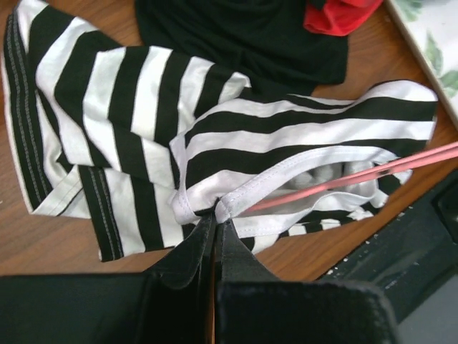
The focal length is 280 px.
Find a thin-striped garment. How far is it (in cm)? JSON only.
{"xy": [140, 140], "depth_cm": 21.2}
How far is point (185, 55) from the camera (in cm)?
24.1
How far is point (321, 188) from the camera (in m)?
0.194
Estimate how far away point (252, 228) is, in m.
0.167
